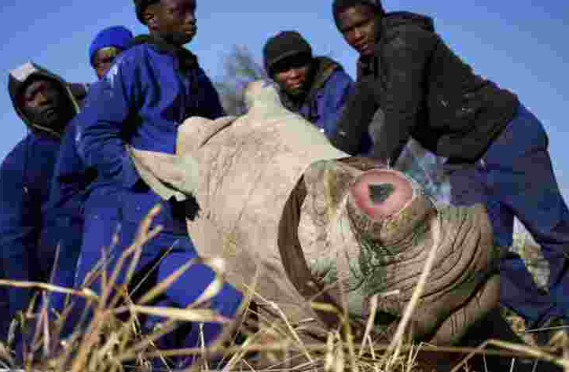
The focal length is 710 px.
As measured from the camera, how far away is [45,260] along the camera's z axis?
4.33 meters

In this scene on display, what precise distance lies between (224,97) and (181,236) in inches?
437

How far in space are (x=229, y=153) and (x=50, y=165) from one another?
2.09 meters

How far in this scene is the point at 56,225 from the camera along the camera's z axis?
415cm

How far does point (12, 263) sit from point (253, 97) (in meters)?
2.04

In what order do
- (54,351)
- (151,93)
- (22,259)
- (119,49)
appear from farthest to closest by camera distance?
(119,49) > (22,259) > (151,93) > (54,351)

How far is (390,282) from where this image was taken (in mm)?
2189

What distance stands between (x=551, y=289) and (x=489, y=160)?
751 millimetres

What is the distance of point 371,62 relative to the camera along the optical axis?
419 cm

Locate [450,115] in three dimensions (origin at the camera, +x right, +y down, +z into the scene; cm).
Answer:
(92, -39, 399)

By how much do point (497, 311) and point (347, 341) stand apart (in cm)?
158

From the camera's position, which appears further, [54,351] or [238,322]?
[238,322]

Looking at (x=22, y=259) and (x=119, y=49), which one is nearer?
(x=22, y=259)

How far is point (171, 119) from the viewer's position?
11.8 ft

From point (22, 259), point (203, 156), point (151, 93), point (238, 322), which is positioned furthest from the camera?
point (22, 259)

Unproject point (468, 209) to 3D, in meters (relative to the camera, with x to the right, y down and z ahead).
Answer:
(0.59, 0.08, 2.32)

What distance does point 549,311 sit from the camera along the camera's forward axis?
4.03 m

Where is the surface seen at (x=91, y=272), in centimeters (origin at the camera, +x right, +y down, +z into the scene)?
(-40, 18, 145)

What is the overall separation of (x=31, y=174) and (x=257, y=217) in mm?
2355

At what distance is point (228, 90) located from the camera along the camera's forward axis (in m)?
14.3

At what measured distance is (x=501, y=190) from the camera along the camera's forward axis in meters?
3.88

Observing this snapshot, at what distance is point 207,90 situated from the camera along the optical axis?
3.99 meters

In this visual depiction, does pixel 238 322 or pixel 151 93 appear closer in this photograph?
pixel 238 322
